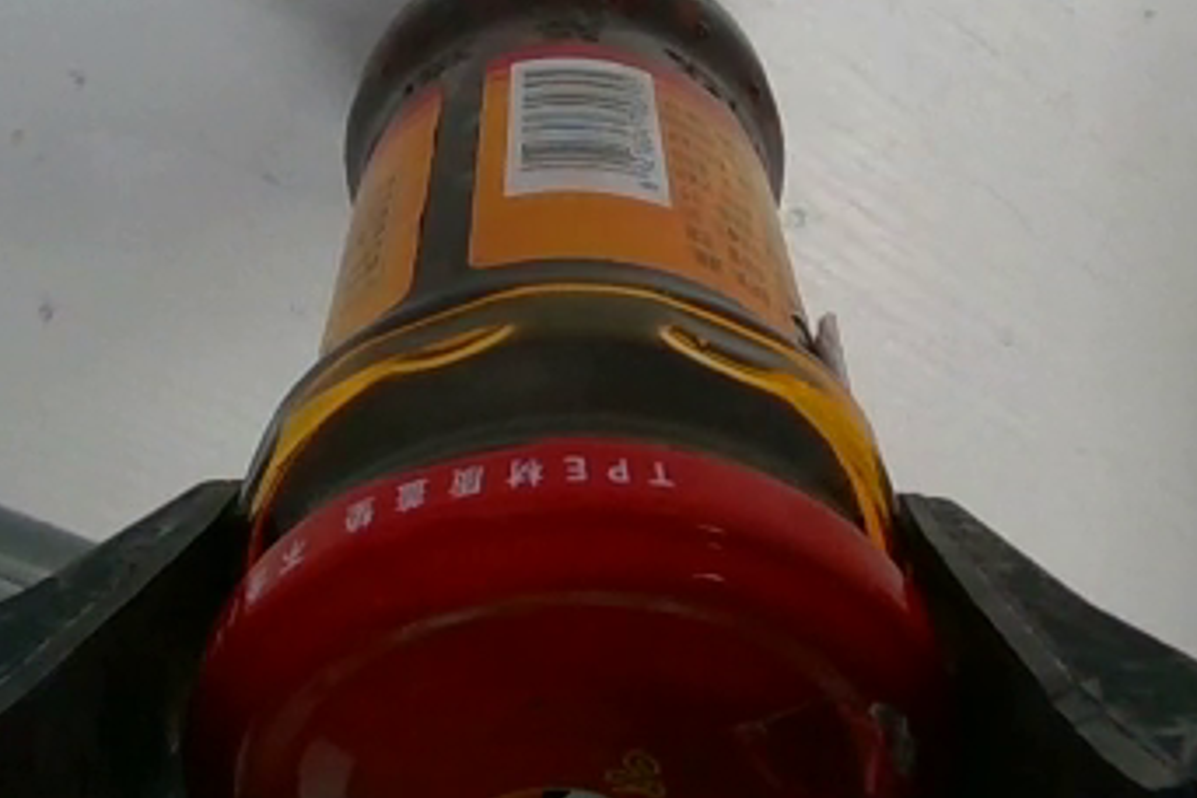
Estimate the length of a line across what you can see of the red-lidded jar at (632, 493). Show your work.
True size ≈ 5.3 cm
Opposite edges: (283, 409), (895, 557)
Size in the image = √((895 − 283)² + (557 − 409)²) = 630 px
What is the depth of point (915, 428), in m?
0.29
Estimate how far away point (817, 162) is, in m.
0.26
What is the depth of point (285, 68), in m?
0.23
